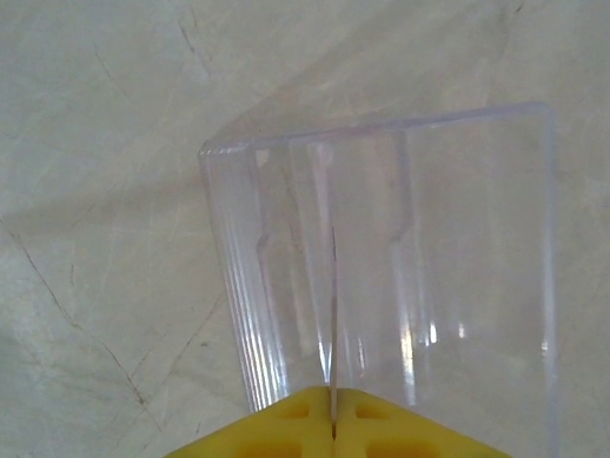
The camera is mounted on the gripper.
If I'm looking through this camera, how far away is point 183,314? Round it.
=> 16 cm, roughly.
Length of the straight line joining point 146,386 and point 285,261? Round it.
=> approx 7 cm
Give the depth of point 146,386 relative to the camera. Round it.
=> 17 cm.
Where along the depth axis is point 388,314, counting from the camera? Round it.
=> Approximately 17 cm.
